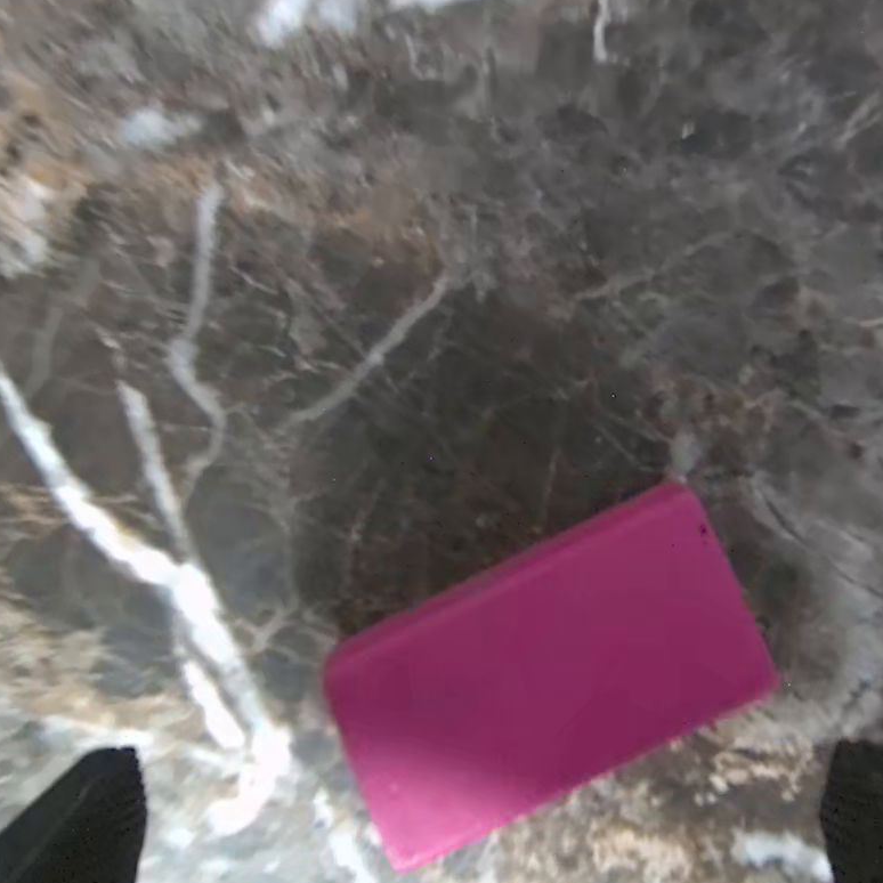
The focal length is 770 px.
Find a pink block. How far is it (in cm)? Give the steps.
Position in the image: (591, 650)
Edges: (352, 768), (734, 579)
Apparent size = sqrt((734 - 352)^2 + (768 - 579)^2) = 426 px
Physical size ≈ 6.0 cm
Distance from the camera = focal length * physical size / apparent size = 770 * 6.0 / 426 = 10.8 cm
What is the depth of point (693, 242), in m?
0.129
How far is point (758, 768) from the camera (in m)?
0.122
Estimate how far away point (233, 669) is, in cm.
12.6
